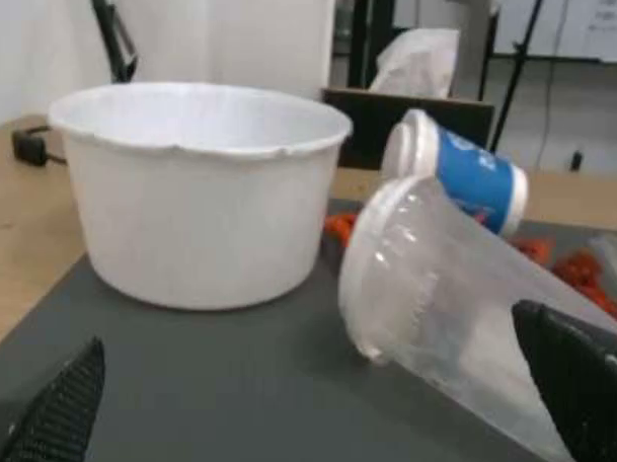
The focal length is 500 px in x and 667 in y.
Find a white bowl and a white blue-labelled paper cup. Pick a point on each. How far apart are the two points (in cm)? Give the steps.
White bowl: pixel (202, 182), depth ~ 29.5 cm
White blue-labelled paper cup: pixel (485, 184), depth ~ 44.8 cm
Offset across the image ~ 23.9 cm
Depth offset = 44.8 - 29.5 = 15.3 cm
Total distance = sqrt(offset across the image**2 + depth offset**2) = sqrt(23.9**2 + 15.3**2) = 28.4 cm
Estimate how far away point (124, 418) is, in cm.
25.2
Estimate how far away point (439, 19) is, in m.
2.529
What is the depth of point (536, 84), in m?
2.492
